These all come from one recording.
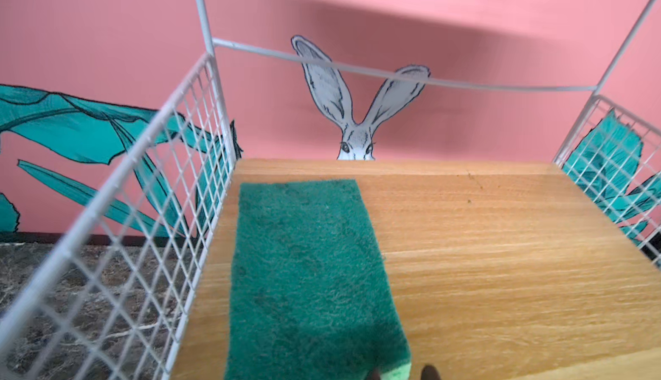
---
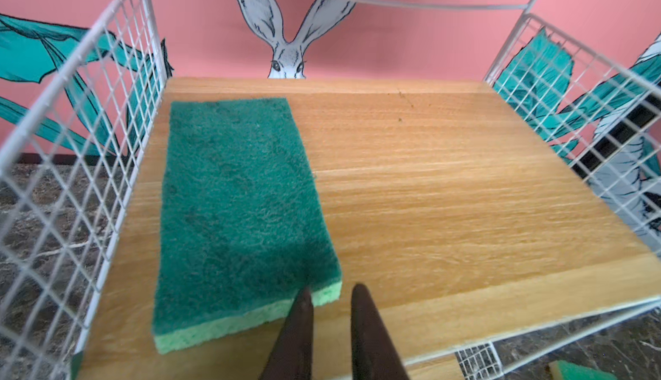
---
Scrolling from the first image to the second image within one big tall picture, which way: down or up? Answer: Down
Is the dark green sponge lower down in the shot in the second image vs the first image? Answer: No
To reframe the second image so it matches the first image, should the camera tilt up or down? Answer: Up
